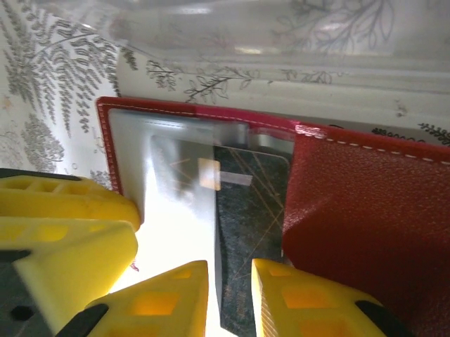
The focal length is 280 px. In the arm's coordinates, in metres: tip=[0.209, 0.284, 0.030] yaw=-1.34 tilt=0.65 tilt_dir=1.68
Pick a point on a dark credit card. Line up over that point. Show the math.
Dark credit card: at (249, 217)
Spot straight below the gripper: (244, 259)
Gap right in the image ≈ 0.001 m
Gap up in the image ≈ 0.018 m
Image right, in the arm's axes = (cos(yaw), sin(yaw)) = (cos(-1.34), sin(-1.34)) = (0.229, -0.973)
Image up, in the arm's axes = (-sin(yaw), cos(yaw)) = (0.973, 0.229)
Move = gap right × image right + gap up × image up = 0.001 × (0.229, -0.973) + 0.018 × (0.973, 0.229) = (0.018, 0.003) m
Goal = tip + move = (0.209, 0.284) + (0.018, 0.003) = (0.227, 0.287) m
Length of the move = √(0.018² + 0.003²) = 0.018 m
Already lined up (within 0.02 m)? 0.018 < 0.02, so yes
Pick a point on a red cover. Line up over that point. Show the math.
Red cover: at (365, 225)
Spot straight below the gripper: (244, 259)
Gap right in the image ≈ 0.036 m
Gap up in the image ≈ 0.026 m
Image right, in the arm's axes = (cos(yaw), sin(yaw)) = (cos(-1.34), sin(-1.34)) = (0.229, -0.973)
Image up, in the arm's axes = (-sin(yaw), cos(yaw)) = (0.973, 0.229)
Move = gap right × image right + gap up × image up = 0.036 × (0.229, -0.973) + 0.026 × (0.973, 0.229) = (0.034, -0.029) m
Goal = tip + move = (0.209, 0.284) + (0.034, -0.029) = (0.243, 0.255) m
Length of the move = √(0.034² + (-0.029)²) = 0.045 m
Already lined up (within 0.02 m)? 0.045 ≥ 0.02, so no
